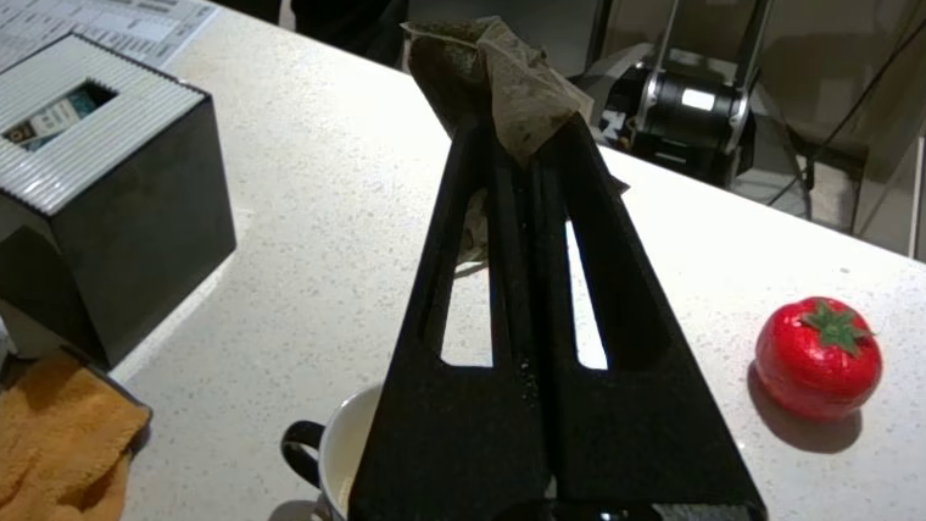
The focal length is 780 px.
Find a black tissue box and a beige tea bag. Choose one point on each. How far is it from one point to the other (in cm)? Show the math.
Black tissue box: pixel (74, 194), depth ≈ 44.8 cm
Beige tea bag: pixel (501, 73), depth ≈ 11.3 cm
Offset in the image plane ≈ 22.6 cm
Depth offset = 44.8 - 11.3 = 33.5 cm
Straight-line distance = √(offset in the image plane² + depth offset²) = √(22.6² + 33.5²) = 40.4 cm
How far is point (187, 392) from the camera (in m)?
0.521
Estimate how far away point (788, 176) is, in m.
1.550
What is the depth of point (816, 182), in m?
1.708
